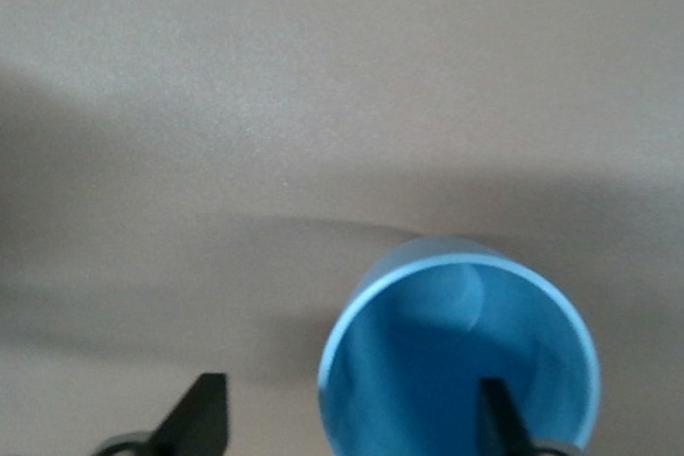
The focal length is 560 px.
- Does the blue cup at pixel (459, 391) appear on the right-hand side relative to the gripper?
- Yes
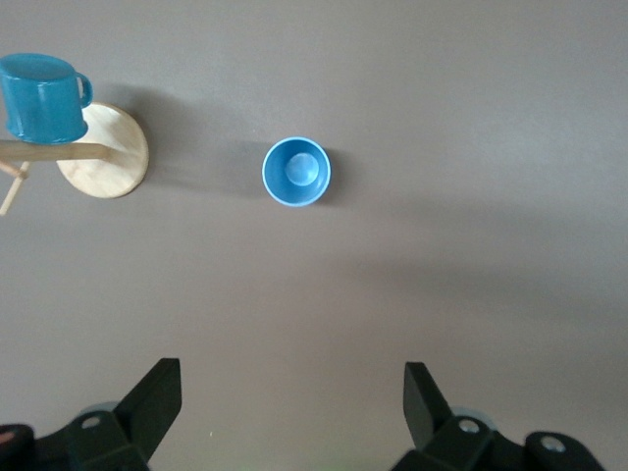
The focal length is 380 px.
- Does the teal mug at pixel (42, 95) appear on the right-hand side relative to the gripper?
- No
